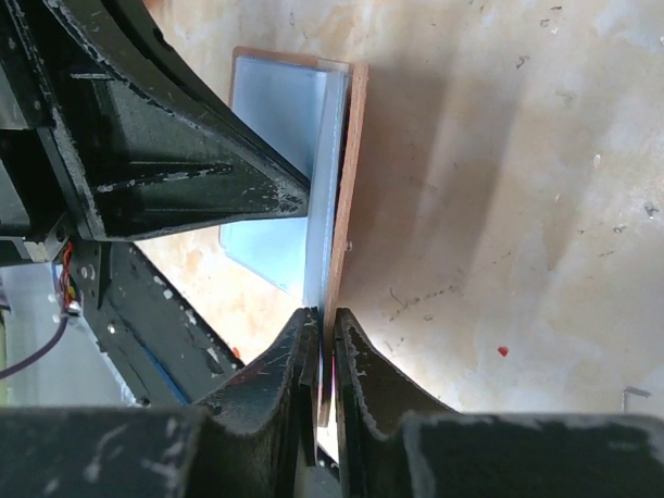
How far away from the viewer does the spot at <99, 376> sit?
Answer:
17.2 inches
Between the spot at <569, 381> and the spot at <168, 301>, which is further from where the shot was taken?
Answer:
the spot at <168, 301>
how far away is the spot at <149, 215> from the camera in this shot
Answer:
7.2 inches
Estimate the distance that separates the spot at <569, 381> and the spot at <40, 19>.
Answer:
7.3 inches
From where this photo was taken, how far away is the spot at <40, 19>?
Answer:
5.2 inches
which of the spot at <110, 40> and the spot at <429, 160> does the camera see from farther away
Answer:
the spot at <429, 160>
